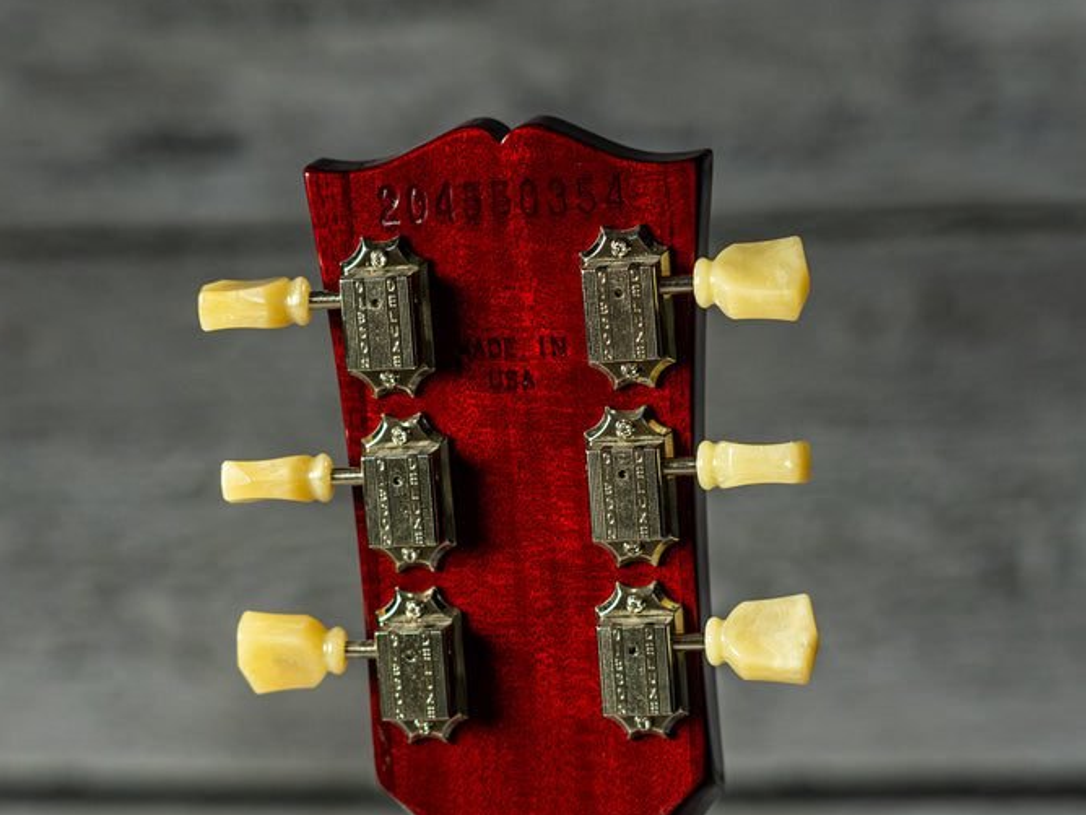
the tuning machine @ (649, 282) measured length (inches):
1.9
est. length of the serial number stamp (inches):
2.1
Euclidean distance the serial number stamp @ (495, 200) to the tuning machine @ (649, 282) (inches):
1.5
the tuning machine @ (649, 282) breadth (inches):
1.1
